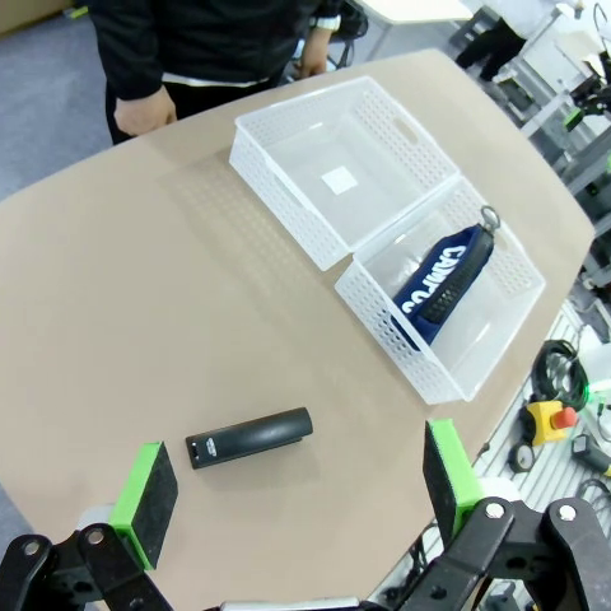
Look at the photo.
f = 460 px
How much jaw opening does the small black stapler require (inches)? Tell me briefly.
Answer: The small black stapler: about 1.2 inches.
How much does the small black stapler measure along its longest side (inches)? Tell me briefly.
Answer: Somewhere around 4.7 inches.
Find the depth of the small black stapler. In inches, please. Answer in a sentence.
Answer: It's about 16.4 inches away.
What's the depth of the small white label in this frame (inches)? Tell me briefly.
Answer: Somewhere near 25.1 inches.
What distance separates the small black stapler seen at [248, 437] from the small white label seen at [339, 182] (inches)? Answer in a sentence.
Answer: It's about 15.6 inches.
